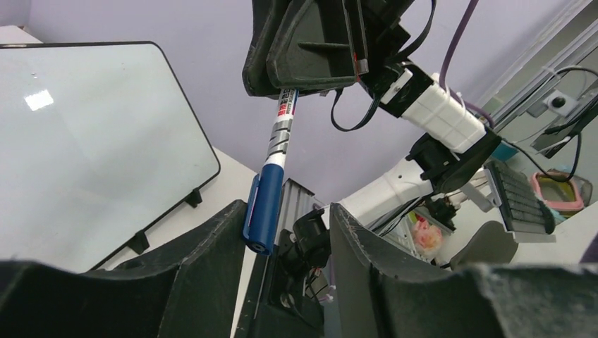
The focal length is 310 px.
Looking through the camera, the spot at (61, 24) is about 28.1 inches away.
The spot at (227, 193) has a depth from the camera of 27.4 inches.
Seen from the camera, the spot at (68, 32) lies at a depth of 28.5 inches.
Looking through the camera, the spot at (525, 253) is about 85.1 inches away.
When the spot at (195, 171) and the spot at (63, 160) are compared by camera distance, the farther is the spot at (195, 171).
